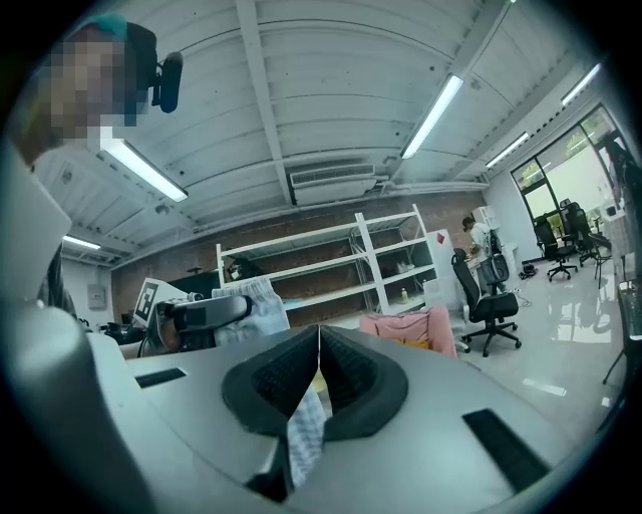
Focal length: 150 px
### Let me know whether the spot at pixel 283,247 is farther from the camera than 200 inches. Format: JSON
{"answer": false}

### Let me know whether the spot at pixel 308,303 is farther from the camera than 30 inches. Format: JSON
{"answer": true}

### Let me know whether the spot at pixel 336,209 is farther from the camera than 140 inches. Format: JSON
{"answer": false}

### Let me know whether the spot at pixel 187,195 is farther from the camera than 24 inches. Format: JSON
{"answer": true}

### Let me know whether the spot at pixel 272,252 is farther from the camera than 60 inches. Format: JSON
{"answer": true}

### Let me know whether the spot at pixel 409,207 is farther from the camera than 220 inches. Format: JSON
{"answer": false}

